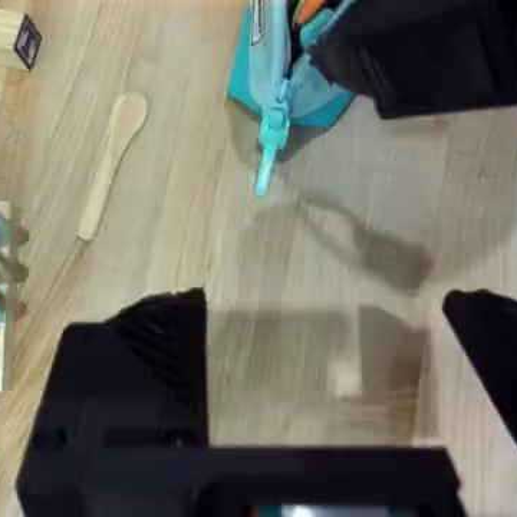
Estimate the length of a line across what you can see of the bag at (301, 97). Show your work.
Actual size ≈ 8.0 cm
Edge pixels: (231, 96), (352, 98)
Size in pixels = √((352 - 231)² + (98 - 96)²) = 121 px
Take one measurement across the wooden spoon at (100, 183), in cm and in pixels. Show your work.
Actual size ≈ 11.0 cm
Edge pixels: (79, 238), (136, 94)
Size in pixels = √((136 - 79)² + (238 - 94)²) = 155 px
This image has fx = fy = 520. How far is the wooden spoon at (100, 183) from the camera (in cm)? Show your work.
Depth = focal length · actual size / size in pixels = 520 · 11.0 / 155 = 36.9 cm
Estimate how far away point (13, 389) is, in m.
0.34
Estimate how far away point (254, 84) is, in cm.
32.7
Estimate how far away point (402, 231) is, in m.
0.34
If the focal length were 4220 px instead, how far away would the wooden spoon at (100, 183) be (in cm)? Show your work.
Depth = focal length · actual size / size in pixels = 4220 · 11.0 / 155 = 299.5 cm
